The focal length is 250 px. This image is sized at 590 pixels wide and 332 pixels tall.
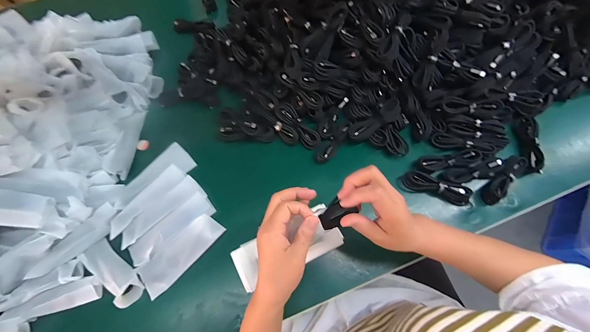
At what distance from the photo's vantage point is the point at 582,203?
1.01 meters

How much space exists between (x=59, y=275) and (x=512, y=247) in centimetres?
69.5

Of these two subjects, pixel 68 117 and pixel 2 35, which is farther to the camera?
pixel 2 35

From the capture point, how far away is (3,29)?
1.917ft

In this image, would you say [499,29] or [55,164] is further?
[499,29]

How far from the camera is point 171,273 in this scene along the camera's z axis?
16.35 inches

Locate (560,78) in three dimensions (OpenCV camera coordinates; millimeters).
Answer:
(537, -177, 506)

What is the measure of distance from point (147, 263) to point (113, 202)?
127 millimetres

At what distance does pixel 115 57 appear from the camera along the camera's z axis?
53.2 centimetres

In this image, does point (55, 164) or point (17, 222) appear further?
point (55, 164)

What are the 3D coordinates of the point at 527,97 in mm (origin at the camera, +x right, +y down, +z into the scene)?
(446, -132, 478)

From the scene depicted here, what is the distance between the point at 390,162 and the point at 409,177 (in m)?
0.05

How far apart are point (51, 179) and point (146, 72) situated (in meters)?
0.28

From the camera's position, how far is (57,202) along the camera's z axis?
1.394ft

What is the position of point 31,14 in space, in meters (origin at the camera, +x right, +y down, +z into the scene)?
(-0.700, -0.402, 0.663)

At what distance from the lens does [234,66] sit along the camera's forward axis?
532mm

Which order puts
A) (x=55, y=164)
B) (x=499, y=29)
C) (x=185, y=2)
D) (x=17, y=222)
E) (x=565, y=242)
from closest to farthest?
(x=17, y=222), (x=55, y=164), (x=499, y=29), (x=185, y=2), (x=565, y=242)

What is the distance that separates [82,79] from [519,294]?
2.644ft

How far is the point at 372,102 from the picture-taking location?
0.52 meters

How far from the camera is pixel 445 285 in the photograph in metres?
0.48

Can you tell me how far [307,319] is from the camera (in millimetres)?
483

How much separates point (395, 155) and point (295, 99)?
230mm

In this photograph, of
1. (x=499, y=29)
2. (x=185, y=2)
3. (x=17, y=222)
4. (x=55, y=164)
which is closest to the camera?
(x=17, y=222)
